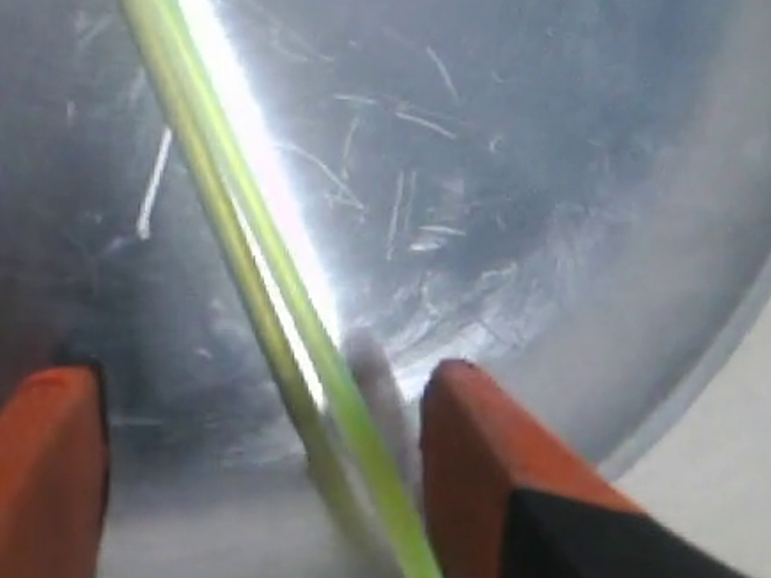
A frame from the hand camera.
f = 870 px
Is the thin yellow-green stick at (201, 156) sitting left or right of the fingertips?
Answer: Should be left.
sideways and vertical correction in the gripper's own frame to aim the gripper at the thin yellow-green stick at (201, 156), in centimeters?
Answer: You'd move 1.1 centimeters to the left and 2.9 centimeters up.
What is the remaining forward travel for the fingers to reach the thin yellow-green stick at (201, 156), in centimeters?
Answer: 2.6 centimeters in the pointing direction.
